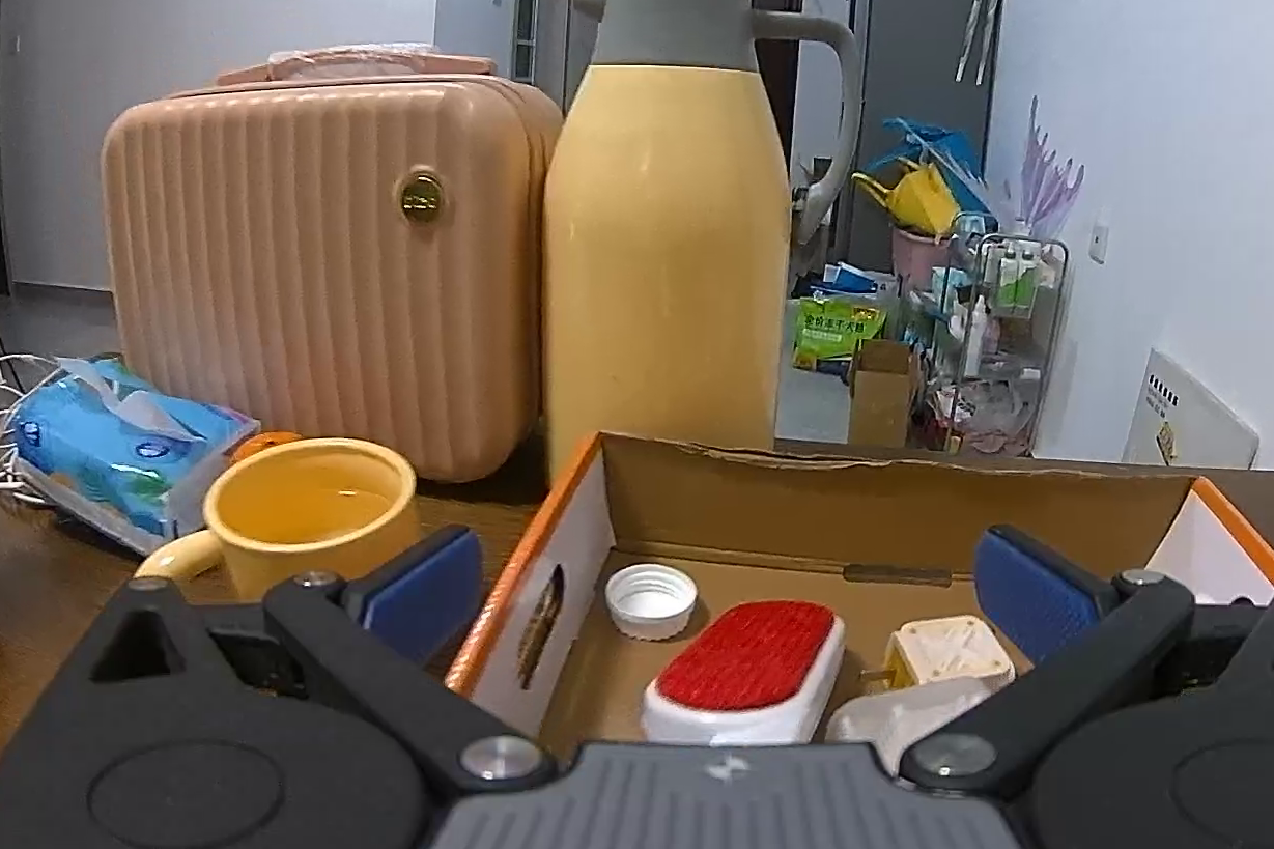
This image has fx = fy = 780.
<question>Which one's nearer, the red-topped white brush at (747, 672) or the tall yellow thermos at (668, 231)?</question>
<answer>Looks like the red-topped white brush.</answer>
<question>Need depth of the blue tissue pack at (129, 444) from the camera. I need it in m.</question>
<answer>Roughly 0.318 m.</answer>
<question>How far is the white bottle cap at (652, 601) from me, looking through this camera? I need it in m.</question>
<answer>Roughly 0.344 m from the viewpoint.</answer>
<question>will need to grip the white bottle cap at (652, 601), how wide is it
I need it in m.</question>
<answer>Something like 0.042 m.</answer>
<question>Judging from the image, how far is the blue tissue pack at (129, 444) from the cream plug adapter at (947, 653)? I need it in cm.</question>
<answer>Close to 41.5 cm.</answer>
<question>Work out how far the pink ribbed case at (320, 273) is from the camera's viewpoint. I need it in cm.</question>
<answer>It's about 38.8 cm away.</answer>
